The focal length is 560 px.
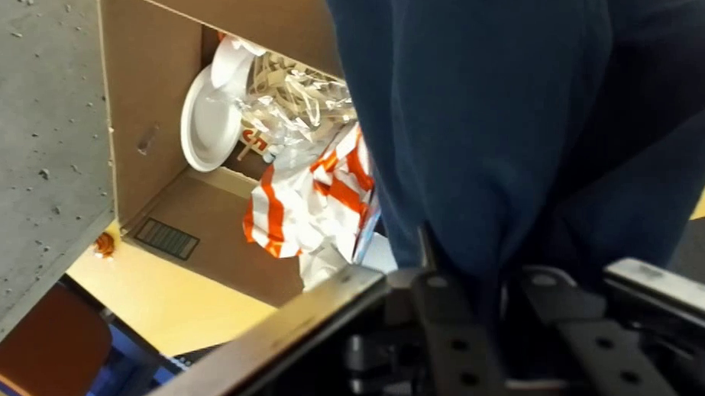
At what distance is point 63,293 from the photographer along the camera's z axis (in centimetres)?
218.1

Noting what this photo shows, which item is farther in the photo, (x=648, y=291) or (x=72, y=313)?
(x=72, y=313)

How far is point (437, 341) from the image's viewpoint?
0.320 ft

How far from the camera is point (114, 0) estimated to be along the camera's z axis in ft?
1.634

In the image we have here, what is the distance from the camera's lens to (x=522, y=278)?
128 millimetres

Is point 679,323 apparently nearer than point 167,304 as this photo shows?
Yes

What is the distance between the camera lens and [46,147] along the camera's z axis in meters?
0.657

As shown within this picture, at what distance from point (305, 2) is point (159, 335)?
113.2 cm

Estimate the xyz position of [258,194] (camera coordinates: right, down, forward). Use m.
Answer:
(-0.124, -0.005, 0.745)

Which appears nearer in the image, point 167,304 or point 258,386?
point 258,386

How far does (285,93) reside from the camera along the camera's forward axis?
25.72 inches

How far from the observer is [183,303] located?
1269mm

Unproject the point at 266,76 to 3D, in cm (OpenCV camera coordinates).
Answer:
(-10.0, -14.2, 65.8)

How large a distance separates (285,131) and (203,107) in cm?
13.9

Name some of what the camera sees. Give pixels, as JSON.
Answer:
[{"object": "cloth", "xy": [471, 102]}]

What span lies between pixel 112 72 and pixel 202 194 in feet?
0.910

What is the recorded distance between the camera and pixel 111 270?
4.191ft

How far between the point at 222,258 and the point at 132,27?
31.7 centimetres
